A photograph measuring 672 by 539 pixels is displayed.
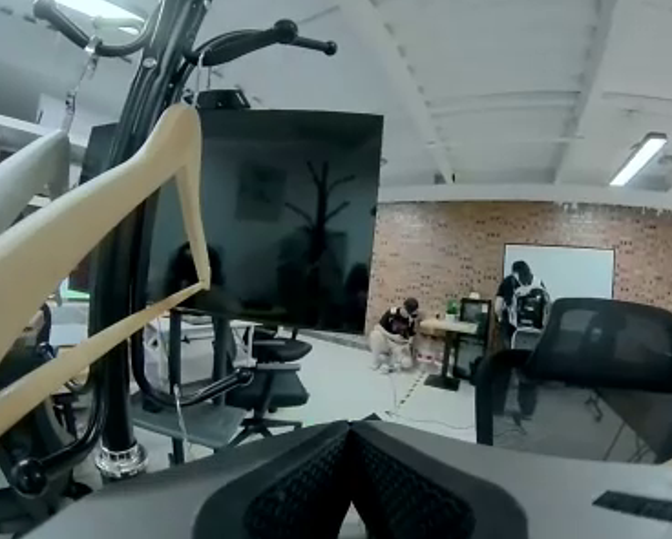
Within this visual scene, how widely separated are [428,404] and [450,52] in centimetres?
298.7

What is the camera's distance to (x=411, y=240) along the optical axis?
396.5cm

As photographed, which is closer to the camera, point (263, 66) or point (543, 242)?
point (263, 66)

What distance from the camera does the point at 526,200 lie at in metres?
3.219

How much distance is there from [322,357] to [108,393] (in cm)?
358.1

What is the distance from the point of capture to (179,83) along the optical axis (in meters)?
0.221

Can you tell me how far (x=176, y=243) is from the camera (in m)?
0.850

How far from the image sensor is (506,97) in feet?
6.538

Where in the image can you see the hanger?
[10,337]

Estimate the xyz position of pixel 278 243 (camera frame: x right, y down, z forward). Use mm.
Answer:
(-173, -77, 819)

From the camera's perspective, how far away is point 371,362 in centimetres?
352.3

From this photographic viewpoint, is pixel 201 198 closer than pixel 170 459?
Yes

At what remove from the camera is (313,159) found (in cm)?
81.5

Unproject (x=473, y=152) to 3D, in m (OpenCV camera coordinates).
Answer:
(1.700, -1.470, 3.049)

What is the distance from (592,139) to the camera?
6.705 feet

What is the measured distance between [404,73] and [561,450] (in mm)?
2452

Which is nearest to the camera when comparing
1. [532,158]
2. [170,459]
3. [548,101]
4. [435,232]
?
[170,459]

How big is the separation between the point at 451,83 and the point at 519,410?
2.539 meters
